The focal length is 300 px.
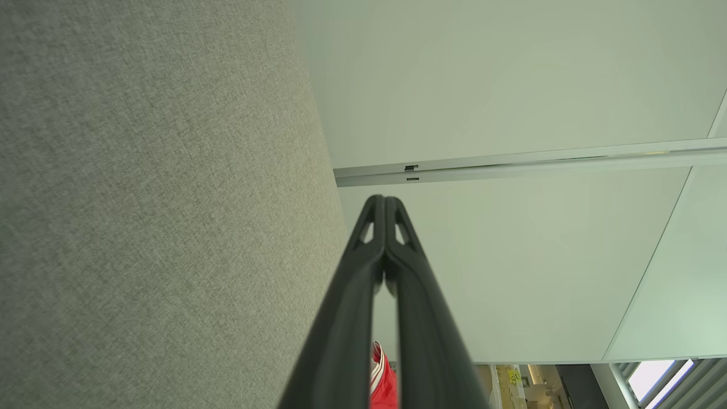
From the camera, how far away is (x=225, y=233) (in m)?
0.212

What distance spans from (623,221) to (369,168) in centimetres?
72.0

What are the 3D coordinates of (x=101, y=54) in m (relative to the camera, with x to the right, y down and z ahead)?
(-0.118, -0.068, 0.132)

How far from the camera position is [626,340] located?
1.097m

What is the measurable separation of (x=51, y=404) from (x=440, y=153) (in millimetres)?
735

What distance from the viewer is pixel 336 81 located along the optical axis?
66.8cm

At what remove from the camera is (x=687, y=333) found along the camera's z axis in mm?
1030

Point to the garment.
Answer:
(383, 390)

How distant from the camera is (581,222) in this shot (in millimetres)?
820

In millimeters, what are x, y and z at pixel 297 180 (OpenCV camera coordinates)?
(-70, -25, 324)

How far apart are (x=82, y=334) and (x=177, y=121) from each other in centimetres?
11.4

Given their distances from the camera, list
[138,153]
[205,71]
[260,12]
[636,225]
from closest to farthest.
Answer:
[138,153], [205,71], [260,12], [636,225]

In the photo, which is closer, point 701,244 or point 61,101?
point 61,101

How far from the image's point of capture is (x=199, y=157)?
0.189 meters

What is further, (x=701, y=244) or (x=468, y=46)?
(x=701, y=244)

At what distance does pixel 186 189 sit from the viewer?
0.180 meters

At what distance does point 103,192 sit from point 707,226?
1.251 m

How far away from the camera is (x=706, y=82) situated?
0.576 metres
